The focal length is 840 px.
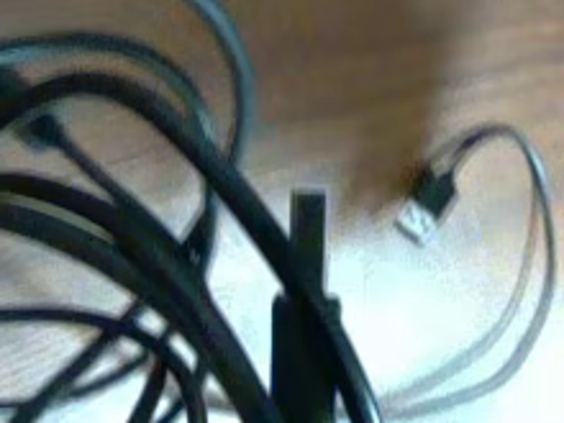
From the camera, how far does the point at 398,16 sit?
289 millimetres

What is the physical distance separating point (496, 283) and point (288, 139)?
0.514 feet

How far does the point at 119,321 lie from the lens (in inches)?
8.95

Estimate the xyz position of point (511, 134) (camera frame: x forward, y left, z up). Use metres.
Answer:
(0.356, -0.099, 0.033)

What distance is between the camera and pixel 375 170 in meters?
0.299

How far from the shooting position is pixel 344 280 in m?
0.303

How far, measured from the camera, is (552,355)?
43.5 cm

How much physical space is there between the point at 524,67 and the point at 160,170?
0.609ft

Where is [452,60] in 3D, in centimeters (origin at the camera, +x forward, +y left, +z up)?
(31.5, -6.5, 5.8)

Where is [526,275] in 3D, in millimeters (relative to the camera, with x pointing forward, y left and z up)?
(395, -118, -31)

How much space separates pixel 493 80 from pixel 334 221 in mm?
101

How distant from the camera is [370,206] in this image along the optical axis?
30.2 cm

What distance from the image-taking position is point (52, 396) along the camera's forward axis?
8.42 inches

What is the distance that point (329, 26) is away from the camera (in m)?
0.267

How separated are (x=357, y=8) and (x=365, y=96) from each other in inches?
1.19

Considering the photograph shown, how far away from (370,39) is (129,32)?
0.095 m

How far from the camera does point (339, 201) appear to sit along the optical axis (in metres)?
0.290
